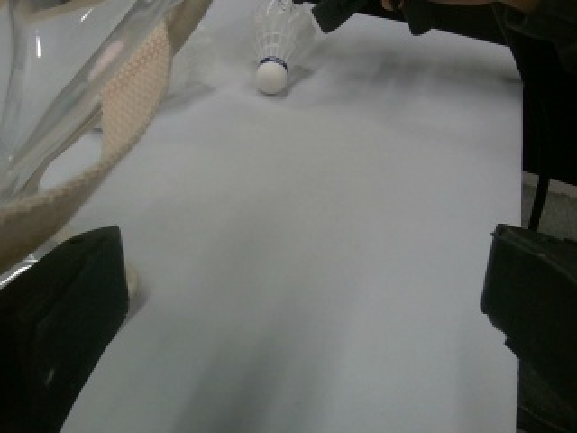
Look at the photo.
<question>The banded shuttlecock @ [274, 40]: how much farther than point [377, 388]? [centimetres] Just the number.</question>
<answer>17.5</answer>
<question>closer to camera: point [402, 181] or point [522, 392]?</question>
<answer>point [522, 392]</answer>
<question>Compared to point [498, 314], how much farther from the lens is point [343, 408]? [centimetres] Just the number.</question>
<answer>5.9</answer>
